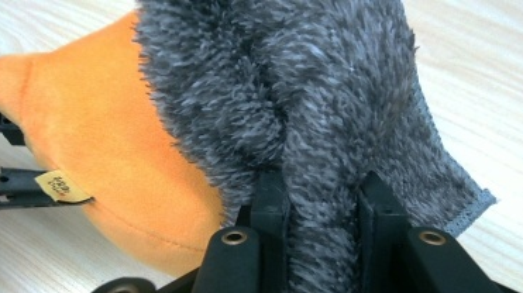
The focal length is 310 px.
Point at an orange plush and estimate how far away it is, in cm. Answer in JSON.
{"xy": [69, 92], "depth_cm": 13.0}
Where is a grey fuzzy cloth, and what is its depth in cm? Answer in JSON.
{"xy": [281, 75], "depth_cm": 8.2}
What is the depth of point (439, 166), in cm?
11.9
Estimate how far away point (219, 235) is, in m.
0.071
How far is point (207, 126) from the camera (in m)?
0.084
